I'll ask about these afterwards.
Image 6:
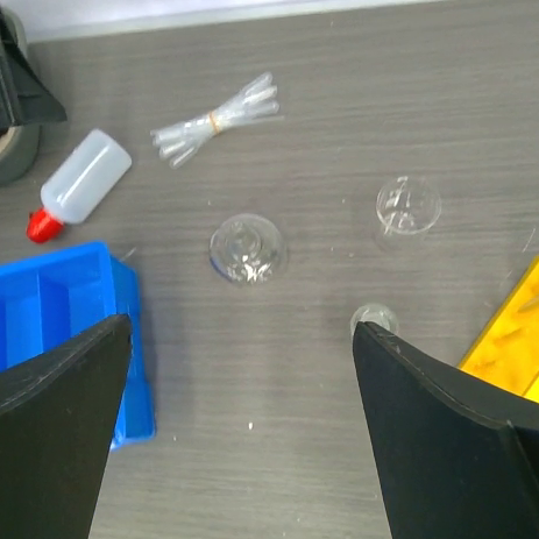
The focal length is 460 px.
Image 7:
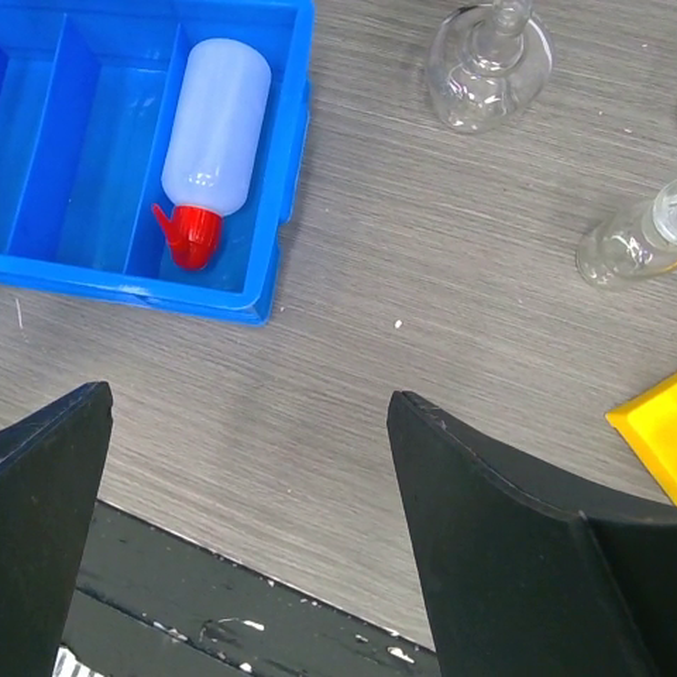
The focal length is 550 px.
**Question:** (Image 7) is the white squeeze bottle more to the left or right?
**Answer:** Left.

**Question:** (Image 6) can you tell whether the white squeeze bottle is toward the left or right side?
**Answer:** Left.

